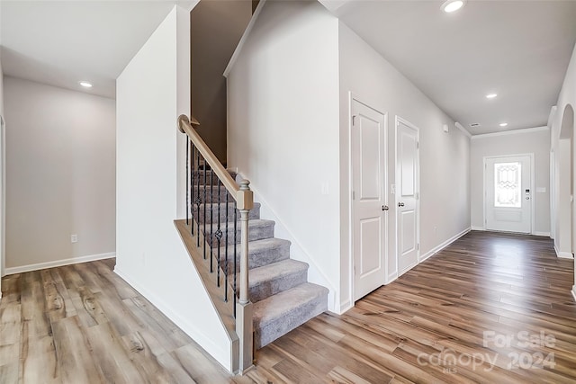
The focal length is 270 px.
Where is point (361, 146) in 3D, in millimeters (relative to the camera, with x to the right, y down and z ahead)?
(758, -474, 2773)

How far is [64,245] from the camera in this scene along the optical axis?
4.05 metres

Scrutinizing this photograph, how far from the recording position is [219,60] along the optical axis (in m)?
4.28

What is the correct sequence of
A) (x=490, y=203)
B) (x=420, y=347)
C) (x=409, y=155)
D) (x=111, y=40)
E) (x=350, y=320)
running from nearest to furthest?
1. (x=420, y=347)
2. (x=350, y=320)
3. (x=111, y=40)
4. (x=409, y=155)
5. (x=490, y=203)

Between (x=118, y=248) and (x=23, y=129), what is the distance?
2164mm

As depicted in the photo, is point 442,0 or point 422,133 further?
point 422,133

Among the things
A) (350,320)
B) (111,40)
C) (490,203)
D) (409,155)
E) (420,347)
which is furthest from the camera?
(490,203)

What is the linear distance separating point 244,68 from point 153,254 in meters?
2.55

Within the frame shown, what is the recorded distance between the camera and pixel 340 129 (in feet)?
8.14

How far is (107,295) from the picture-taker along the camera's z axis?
2887 millimetres

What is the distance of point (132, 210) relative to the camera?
3.15 m

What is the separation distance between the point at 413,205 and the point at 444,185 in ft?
5.99

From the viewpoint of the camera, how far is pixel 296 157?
2854 mm

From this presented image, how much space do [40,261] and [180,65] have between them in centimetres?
367

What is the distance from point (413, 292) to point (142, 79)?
3791 millimetres

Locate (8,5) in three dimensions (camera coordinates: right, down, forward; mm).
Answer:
(-2349, -1566, 2256)

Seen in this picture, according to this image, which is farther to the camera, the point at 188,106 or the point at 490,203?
the point at 490,203

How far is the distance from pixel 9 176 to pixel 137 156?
2.14 m

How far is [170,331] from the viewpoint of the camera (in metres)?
2.18

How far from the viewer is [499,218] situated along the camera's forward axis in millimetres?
7207

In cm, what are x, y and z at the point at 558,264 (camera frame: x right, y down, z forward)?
(409, 110, 405)

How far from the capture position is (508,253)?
15.6ft

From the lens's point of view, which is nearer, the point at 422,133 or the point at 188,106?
the point at 188,106
